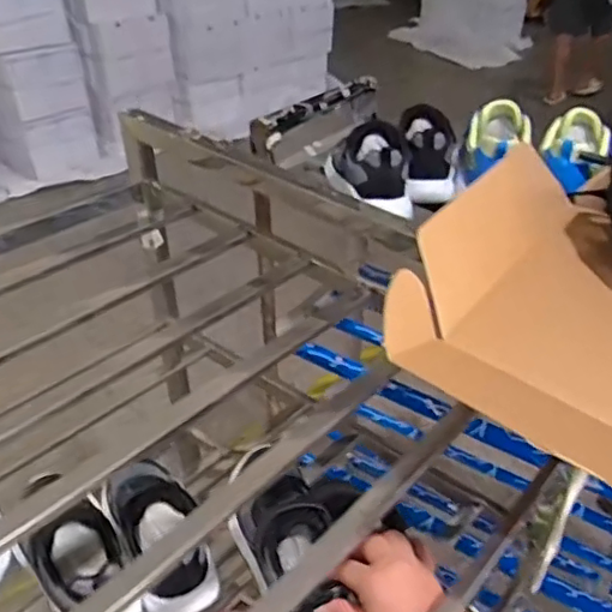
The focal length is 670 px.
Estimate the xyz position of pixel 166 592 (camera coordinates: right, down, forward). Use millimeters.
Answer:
(-129, 268, 629)

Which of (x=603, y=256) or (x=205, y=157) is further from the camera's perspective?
(x=205, y=157)

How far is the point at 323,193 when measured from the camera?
703 millimetres

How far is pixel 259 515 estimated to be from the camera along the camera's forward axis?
0.61 metres

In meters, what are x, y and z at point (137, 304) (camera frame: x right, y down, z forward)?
(-0.232, 0.001, 1.002)

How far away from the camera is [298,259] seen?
0.76 m

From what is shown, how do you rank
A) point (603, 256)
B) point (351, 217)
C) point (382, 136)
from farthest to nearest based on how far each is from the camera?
1. point (382, 136)
2. point (351, 217)
3. point (603, 256)

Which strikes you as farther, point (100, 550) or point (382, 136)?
point (382, 136)

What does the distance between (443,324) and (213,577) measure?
1.133 feet

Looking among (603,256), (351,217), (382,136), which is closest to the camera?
(603,256)

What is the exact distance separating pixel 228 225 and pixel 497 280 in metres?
0.38

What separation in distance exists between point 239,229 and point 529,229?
0.36 meters

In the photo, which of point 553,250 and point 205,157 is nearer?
point 553,250

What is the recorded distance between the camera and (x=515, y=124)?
0.81 meters

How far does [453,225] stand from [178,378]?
0.70 m

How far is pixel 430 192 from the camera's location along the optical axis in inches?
31.95

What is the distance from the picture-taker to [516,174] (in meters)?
0.60

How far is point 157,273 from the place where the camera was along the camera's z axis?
0.89 metres

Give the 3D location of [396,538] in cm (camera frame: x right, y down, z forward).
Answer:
(7.7, 19.7, 55.1)

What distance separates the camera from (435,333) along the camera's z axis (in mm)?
520

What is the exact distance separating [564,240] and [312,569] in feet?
1.20

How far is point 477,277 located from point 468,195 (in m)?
0.07

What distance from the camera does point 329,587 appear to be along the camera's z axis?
53.8 cm
